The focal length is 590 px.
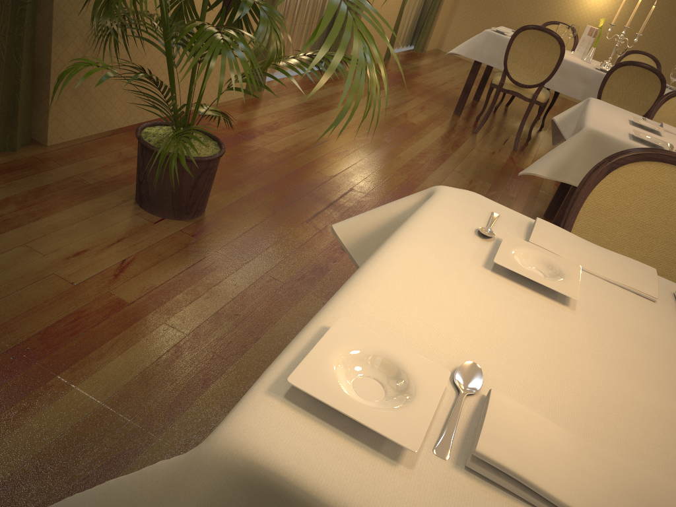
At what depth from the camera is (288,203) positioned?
9.19ft

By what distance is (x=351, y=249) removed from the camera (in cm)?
137

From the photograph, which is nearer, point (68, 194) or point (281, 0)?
point (281, 0)

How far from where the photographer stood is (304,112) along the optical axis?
409cm

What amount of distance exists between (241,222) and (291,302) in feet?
1.84

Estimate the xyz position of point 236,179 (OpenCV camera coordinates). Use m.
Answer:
(-0.50, -0.36, 2.86)

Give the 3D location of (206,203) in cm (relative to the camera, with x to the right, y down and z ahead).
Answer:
(-55, -21, 246)

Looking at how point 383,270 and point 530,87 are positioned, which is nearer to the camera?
point 383,270

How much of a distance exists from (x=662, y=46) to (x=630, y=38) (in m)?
0.40

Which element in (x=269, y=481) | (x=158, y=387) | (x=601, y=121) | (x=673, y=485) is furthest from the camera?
(x=601, y=121)

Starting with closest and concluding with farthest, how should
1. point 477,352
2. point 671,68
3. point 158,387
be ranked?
1. point 477,352
2. point 158,387
3. point 671,68

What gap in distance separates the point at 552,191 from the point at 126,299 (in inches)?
129

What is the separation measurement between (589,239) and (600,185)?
15 cm

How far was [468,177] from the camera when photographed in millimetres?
3933

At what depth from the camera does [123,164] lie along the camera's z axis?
2.65 m

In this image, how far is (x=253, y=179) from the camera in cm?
292

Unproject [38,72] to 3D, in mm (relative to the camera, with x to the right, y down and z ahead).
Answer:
(-1256, -758, 2456)

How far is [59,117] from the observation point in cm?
258

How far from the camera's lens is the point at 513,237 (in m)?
1.18

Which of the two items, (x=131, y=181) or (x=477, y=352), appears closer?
(x=477, y=352)

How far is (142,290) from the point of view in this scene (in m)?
1.94

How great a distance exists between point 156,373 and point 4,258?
0.68m

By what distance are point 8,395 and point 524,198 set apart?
3279 millimetres
